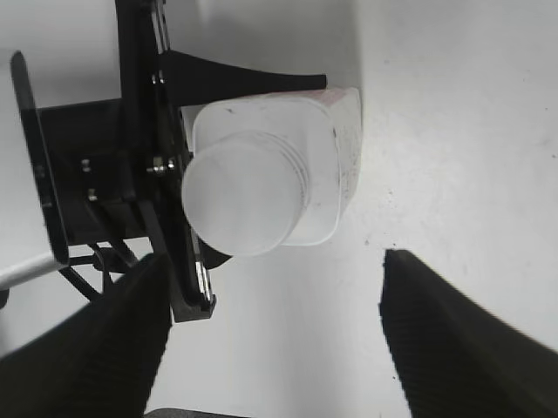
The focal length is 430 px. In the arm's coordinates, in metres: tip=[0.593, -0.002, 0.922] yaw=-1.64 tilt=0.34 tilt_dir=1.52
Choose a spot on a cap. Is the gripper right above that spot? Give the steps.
Cap: at (242, 192)
Where the gripper would land: (317, 209)
Gap right in the image: about -0.021 m
Gap up in the image: about 0.014 m
Image right, in the arm's axes = (cos(yaw), sin(yaw)) = (cos(-1.64), sin(-1.64)) = (-0.069, -0.998)
Image up, in the arm's axes = (-sin(yaw), cos(yaw)) = (0.998, -0.069)
Move = gap right * image right + gap up * image up = -0.021 * (-0.069, -0.998) + 0.014 * (0.998, -0.069) = (0.015, 0.020) m
Goal = tip + move = (0.593, -0.002) + (0.015, 0.020) = (0.608, 0.018) m
Distance to move = sqrt(0.015^2 + 0.020^2) = 0.025 m
Lined up (within 0.02 m)? 0.025 >= 0.02, so no
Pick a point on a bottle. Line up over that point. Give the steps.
Bottle: at (327, 166)
Where the gripper would land: (317, 209)
Gap right in the image: about 0.002 m
Gap up in the image: about 0.015 m
Image right, in the arm's axes = (cos(yaw), sin(yaw)) = (cos(-1.64), sin(-1.64)) = (-0.069, -0.998)
Image up, in the arm's axes = (-sin(yaw), cos(yaw)) = (0.998, -0.069)
Move = gap right * image right + gap up * image up = 0.002 * (-0.069, -0.998) + 0.015 * (0.998, -0.069) = (0.015, -0.003) m
Goal = tip + move = (0.593, -0.002) + (0.015, -0.003) = (0.608, -0.005) m
Distance to move = sqrt(0.015^2 + (-0.003)^2) = 0.015 m
Already lined up (within 0.02 m)? 0.015 < 0.02, so yes
